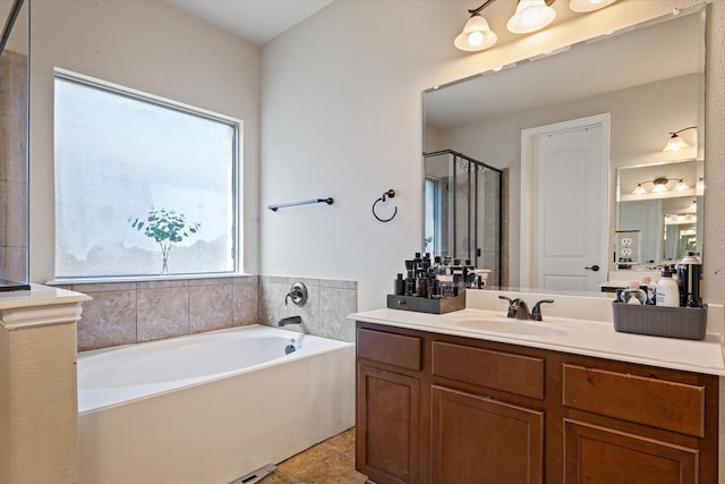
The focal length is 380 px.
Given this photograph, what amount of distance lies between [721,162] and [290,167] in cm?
247

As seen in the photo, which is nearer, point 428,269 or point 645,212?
point 645,212

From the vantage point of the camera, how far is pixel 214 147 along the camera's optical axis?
3.06 m

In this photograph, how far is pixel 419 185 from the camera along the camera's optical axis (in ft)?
7.32

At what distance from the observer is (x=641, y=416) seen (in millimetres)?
1082

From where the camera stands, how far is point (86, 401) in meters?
1.55

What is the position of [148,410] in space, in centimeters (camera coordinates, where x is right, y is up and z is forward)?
(-91, -72, 162)

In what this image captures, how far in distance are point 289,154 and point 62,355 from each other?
212cm

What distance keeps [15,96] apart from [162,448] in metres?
1.69

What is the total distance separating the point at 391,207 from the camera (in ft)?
7.77

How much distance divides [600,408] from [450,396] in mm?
517

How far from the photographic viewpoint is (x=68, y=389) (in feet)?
3.97

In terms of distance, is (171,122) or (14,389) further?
(171,122)

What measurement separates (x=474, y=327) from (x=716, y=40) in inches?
56.0

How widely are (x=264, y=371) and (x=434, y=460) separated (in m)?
0.97

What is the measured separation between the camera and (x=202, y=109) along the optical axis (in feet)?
9.46

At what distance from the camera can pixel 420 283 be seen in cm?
197

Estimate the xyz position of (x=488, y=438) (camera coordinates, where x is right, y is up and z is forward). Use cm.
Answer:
(46, -71, 138)

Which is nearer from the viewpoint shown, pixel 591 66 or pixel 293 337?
pixel 591 66

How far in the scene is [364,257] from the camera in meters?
2.51

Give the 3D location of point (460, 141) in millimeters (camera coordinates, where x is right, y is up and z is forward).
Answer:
(542, 558, 2113)

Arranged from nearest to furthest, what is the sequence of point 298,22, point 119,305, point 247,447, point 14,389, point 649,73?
1. point 14,389
2. point 649,73
3. point 247,447
4. point 119,305
5. point 298,22

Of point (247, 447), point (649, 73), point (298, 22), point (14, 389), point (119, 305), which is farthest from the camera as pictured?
point (298, 22)
